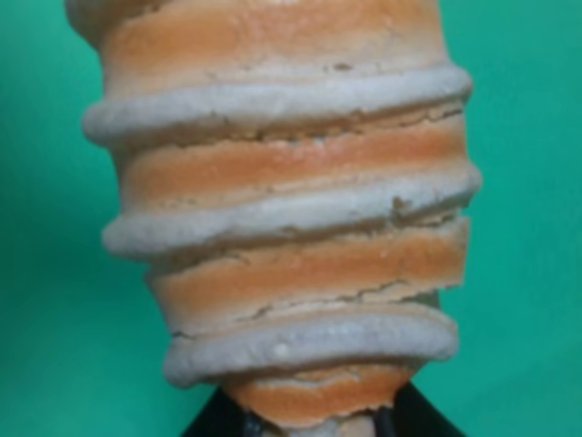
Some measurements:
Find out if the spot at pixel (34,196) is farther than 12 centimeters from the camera yes
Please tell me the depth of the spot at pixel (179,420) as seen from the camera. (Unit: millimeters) 279 millimeters
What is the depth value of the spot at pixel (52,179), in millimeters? 278 millimeters
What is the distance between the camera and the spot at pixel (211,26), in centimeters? 7.4 centimeters
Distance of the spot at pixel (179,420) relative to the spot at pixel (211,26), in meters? 0.245 meters
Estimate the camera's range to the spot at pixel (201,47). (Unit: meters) 0.075 meters
